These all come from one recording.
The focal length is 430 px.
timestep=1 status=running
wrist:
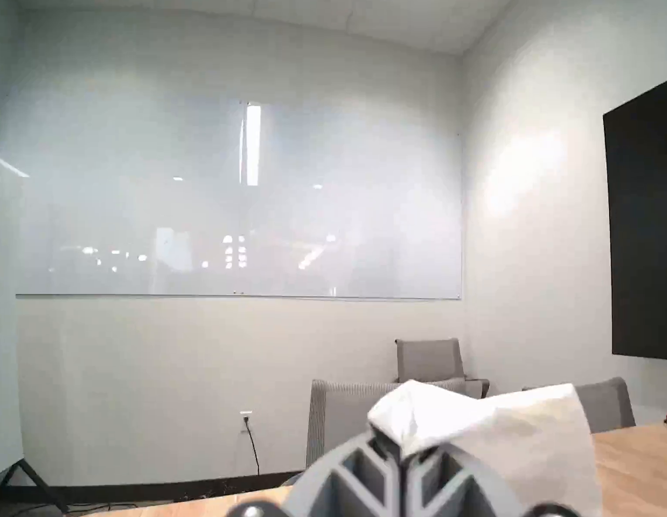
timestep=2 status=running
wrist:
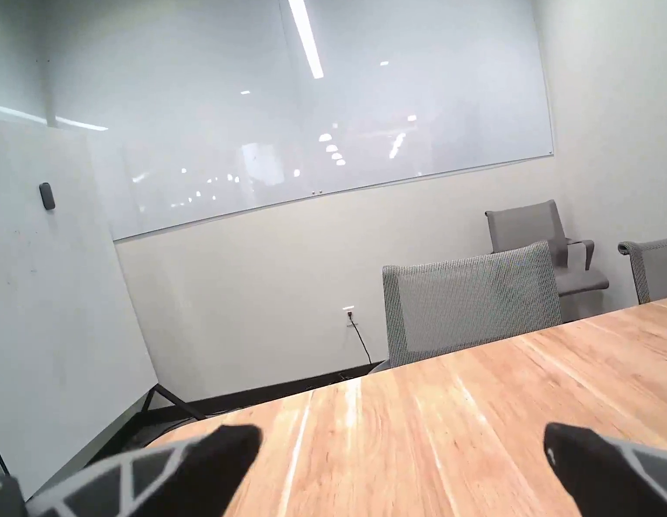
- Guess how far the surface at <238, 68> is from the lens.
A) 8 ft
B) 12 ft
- A)
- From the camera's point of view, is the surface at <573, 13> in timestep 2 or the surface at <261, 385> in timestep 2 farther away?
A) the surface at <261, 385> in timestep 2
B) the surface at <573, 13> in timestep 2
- A)
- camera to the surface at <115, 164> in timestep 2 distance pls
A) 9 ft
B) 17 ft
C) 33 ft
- A)
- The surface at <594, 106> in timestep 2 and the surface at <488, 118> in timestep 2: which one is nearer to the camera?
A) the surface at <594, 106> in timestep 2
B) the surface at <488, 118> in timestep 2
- A)
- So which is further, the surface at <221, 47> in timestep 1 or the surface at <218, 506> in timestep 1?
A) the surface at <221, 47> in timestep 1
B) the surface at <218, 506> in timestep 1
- A)
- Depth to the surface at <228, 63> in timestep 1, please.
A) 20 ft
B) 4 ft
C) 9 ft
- C)
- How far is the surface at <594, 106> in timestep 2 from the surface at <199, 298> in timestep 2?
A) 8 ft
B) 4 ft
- A)
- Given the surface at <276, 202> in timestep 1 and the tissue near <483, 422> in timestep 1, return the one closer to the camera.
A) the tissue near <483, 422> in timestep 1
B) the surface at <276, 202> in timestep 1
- A)
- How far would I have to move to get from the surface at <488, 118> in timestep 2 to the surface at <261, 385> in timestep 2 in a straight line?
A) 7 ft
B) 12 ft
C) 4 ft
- A)
